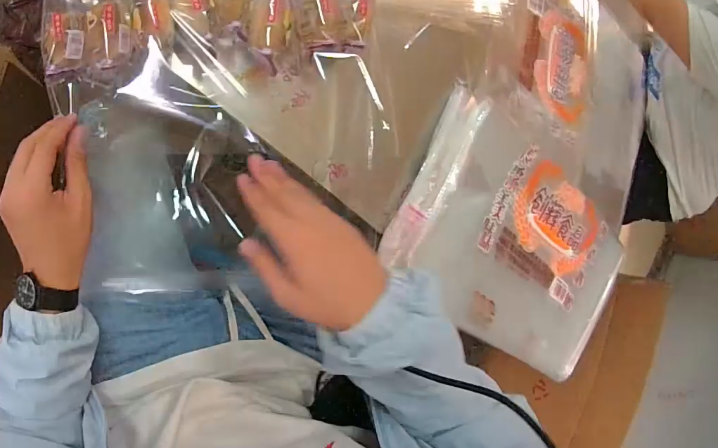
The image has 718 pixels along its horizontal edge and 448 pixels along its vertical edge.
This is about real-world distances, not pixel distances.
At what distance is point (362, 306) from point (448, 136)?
254 mm

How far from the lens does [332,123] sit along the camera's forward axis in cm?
45.0

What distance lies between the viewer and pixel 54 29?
0.277m

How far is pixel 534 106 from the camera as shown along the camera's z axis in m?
0.581

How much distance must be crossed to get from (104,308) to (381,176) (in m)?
0.334

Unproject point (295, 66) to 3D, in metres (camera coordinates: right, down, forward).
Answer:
(-0.062, -0.164, 0.426)

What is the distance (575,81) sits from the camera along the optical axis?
623 millimetres

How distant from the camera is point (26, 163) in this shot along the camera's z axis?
0.255 m

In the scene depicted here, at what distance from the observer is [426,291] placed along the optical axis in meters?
0.351

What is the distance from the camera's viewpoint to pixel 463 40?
516 millimetres

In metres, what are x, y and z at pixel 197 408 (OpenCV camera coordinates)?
(-0.152, 0.189, 0.385)

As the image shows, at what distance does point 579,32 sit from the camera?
62.7 cm

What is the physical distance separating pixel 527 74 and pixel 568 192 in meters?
0.174

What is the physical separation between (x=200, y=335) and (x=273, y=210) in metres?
0.203

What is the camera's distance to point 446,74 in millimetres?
509

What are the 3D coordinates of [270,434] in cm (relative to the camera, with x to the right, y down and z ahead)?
(-7.3, 19.7, 36.4)

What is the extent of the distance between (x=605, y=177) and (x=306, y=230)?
59.9 cm
